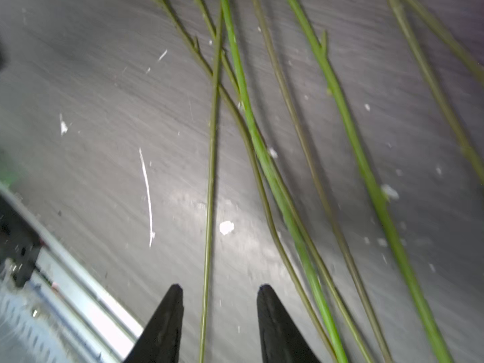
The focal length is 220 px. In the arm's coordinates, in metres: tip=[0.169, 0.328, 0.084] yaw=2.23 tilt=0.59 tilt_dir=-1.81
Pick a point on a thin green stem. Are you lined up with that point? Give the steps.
Thin green stem: pixel (481, 73)
Spot straight below the gripper: (259, 240)
Gap right in the picture ≈ 0.118 m
Gap up in the picture ≈ 0.097 m
Picture right, in the arm's axes = (cos(yaw), sin(yaw)) = (cos(2.23), sin(2.23)) = (-0.612, 0.790)
Picture up, in the arm's axes = (-sin(yaw), cos(yaw)) = (-0.790, -0.612)
Move = gap right × picture right + gap up × picture up = 0.118 × (-0.612, 0.790) + 0.097 × (-0.790, -0.612) = (-0.149, 0.034) m
Target = tip + move = (0.169, 0.328) + (-0.149, 0.034) = (0.020, 0.362) m
Distance to move = √((-0.149)² + 0.034²) = 0.153 m
Lined up (within 0.02 m)? 0.153 ≥ 0.02, so no
